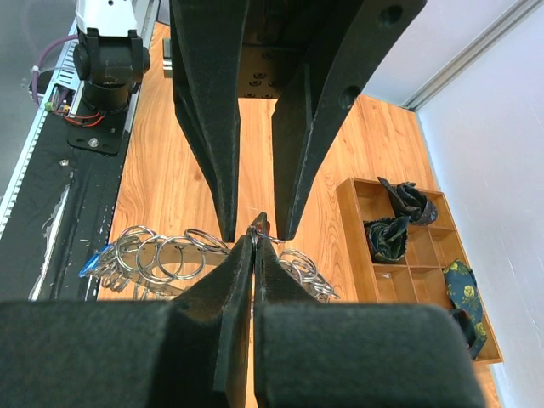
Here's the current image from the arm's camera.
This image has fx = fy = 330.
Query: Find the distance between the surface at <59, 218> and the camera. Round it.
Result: 43 centimetres
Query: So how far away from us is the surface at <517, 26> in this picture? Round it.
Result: 73 centimetres
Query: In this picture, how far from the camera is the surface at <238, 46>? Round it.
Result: 10 centimetres
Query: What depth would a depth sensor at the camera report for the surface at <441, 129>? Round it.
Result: 87 centimetres
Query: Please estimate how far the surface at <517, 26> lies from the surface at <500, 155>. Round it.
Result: 29 centimetres
